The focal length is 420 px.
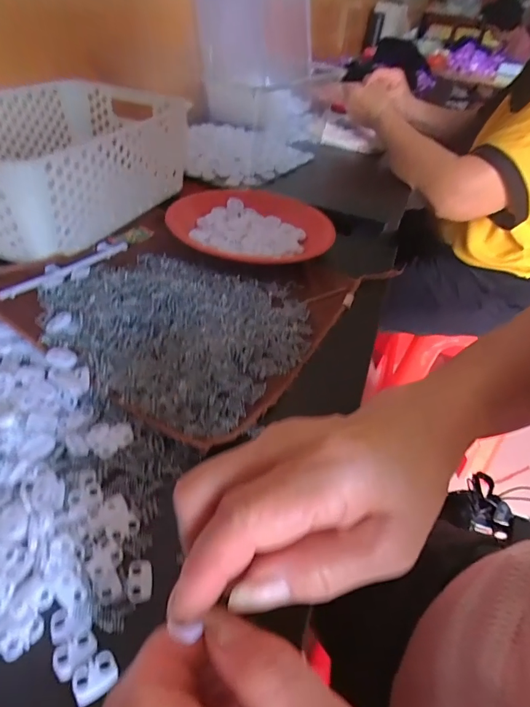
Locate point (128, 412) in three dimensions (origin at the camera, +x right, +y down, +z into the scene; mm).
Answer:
(-98, 42, 302)

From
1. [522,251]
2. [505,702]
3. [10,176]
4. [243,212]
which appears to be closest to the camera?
[505,702]

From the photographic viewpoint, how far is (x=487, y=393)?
24.6 cm

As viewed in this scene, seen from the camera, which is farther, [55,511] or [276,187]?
[276,187]

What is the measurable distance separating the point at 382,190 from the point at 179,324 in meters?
0.771

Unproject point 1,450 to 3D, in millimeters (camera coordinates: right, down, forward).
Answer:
(-169, 62, 272)

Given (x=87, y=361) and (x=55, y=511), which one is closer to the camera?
(x=55, y=511)

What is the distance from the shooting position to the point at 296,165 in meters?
0.756

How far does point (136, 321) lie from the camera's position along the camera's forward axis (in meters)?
0.362

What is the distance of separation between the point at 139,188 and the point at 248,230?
0.698ft

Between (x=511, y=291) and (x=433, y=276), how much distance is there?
154mm

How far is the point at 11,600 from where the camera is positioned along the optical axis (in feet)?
0.686

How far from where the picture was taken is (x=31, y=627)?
0.668 feet

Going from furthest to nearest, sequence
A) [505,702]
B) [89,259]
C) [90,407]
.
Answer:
[89,259]
[90,407]
[505,702]

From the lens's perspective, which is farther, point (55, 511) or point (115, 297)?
point (115, 297)

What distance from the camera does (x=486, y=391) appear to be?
0.246 metres

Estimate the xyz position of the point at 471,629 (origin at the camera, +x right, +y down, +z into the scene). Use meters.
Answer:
(0.135, 0.181, 0.277)

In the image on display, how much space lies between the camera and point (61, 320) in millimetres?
358

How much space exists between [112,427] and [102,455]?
25 mm

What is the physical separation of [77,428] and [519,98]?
101.6cm

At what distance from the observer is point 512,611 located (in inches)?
10.73

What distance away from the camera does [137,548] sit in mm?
237

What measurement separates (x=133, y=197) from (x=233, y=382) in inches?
16.48
